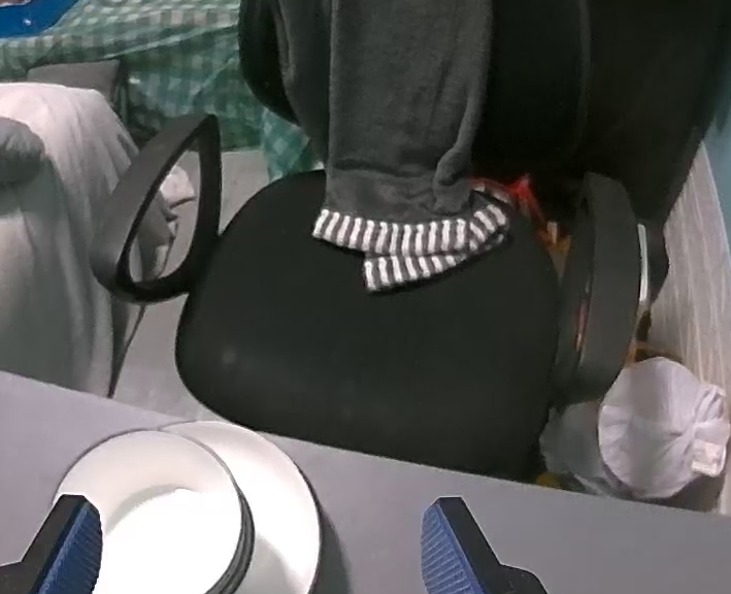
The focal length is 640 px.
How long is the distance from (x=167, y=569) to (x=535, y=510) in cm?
26.1

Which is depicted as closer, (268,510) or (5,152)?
(268,510)

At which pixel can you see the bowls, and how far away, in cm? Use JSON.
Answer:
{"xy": [166, 540], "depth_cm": 30.5}

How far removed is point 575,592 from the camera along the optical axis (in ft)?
1.287

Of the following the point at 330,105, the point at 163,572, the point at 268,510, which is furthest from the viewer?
the point at 330,105

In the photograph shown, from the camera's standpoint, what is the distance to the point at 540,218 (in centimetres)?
118.0

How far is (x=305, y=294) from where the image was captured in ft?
2.618

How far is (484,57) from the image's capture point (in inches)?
28.19

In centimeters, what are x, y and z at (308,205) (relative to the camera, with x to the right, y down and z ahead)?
(-7.7, -12.7, 87.8)

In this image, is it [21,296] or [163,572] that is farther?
[21,296]

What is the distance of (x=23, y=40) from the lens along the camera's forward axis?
4.626 feet

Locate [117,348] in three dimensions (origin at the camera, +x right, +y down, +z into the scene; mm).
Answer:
(-522, 104, 1265)

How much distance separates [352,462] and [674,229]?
965mm

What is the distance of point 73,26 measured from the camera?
1409 mm

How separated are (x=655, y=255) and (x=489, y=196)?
0.521m

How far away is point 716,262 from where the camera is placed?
944mm

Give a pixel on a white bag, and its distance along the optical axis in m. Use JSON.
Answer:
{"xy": [666, 427], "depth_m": 0.792}

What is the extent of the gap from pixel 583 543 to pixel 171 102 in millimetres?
1447

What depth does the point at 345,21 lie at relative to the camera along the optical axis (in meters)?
0.722
